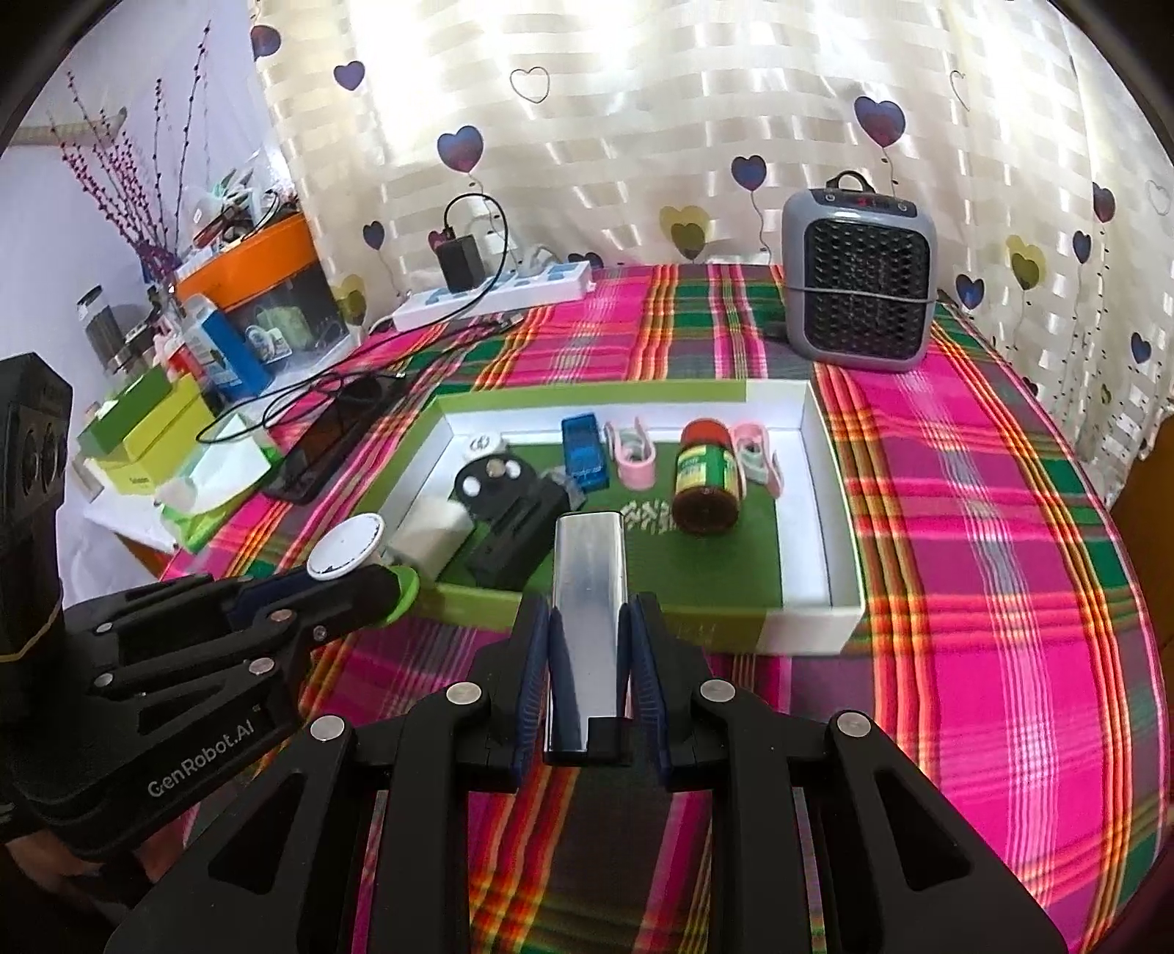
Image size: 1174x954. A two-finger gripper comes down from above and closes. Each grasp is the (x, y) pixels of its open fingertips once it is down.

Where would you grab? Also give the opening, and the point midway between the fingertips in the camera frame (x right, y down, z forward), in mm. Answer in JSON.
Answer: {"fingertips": [[656, 487], [757, 487]], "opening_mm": 52, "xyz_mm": [63, -2, 224]}

